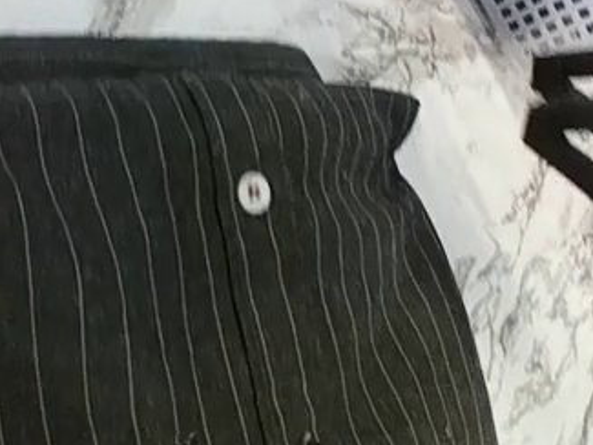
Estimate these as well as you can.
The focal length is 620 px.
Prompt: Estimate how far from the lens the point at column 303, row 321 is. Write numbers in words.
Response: Twenty centimetres

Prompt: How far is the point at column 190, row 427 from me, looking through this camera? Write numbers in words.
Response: Seventeen centimetres

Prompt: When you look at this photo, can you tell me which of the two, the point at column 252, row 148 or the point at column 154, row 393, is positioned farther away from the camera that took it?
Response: The point at column 252, row 148

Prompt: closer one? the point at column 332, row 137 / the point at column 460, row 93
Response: The point at column 332, row 137

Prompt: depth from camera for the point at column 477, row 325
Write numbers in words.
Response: Thirty-three centimetres

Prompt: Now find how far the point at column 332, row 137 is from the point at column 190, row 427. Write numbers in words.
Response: Eleven centimetres

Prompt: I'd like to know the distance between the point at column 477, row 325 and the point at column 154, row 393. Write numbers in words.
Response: Twenty-one centimetres

